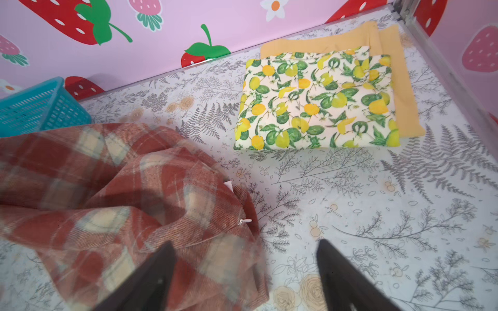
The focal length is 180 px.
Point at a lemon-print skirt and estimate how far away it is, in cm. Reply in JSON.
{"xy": [315, 100], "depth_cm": 27.6}
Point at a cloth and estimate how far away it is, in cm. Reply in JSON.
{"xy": [80, 167], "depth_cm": 25.4}
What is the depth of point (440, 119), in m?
0.26
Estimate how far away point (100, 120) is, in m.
0.49
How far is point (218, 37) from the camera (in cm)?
45.4
